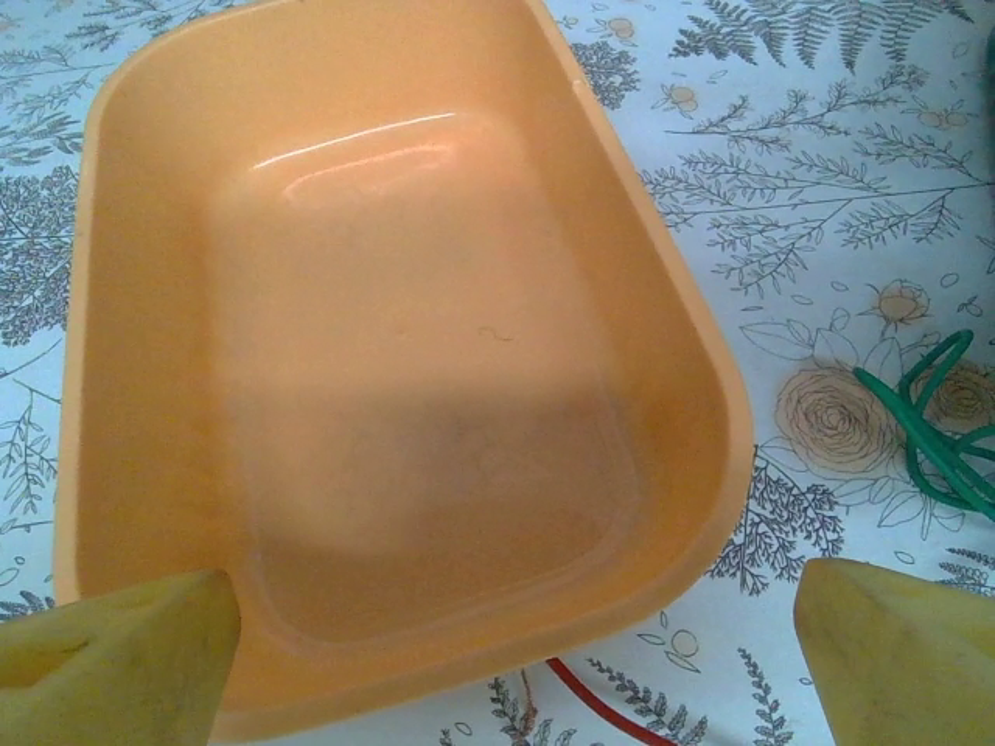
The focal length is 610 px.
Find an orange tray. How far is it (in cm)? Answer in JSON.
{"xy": [401, 373], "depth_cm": 22.0}
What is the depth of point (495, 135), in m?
0.265
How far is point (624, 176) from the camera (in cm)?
17.2
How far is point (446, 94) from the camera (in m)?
0.255
